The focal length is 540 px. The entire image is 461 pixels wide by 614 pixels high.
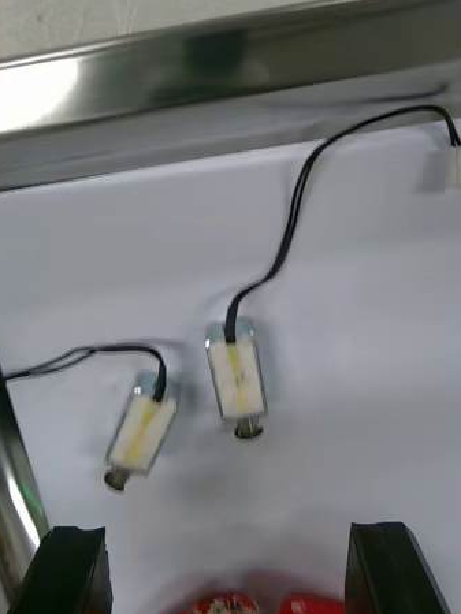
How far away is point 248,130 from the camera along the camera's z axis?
0.339 ft

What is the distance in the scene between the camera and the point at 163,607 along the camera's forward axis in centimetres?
15.1

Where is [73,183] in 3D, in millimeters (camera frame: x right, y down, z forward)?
(-33, -26, 112)

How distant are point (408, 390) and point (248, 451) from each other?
4.3cm

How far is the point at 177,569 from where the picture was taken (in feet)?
0.482

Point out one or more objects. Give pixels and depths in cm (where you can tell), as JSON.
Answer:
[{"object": "metal tray", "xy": [263, 58], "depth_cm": 8.2}, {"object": "black cables", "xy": [293, 223]}]

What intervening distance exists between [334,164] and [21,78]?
0.209ft

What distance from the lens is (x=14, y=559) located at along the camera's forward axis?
0.137 m

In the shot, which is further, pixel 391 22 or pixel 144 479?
pixel 144 479

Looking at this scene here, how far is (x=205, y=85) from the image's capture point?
3.25 inches

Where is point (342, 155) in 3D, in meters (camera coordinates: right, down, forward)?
(0.024, -0.032, 0.114)

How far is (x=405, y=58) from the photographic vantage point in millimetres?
82

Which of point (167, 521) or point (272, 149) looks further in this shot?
point (167, 521)

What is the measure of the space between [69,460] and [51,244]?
0.180 feet

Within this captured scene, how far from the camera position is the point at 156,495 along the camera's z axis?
0.456 ft

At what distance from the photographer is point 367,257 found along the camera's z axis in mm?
121

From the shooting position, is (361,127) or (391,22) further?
(361,127)

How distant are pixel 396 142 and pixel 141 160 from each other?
2.13 inches
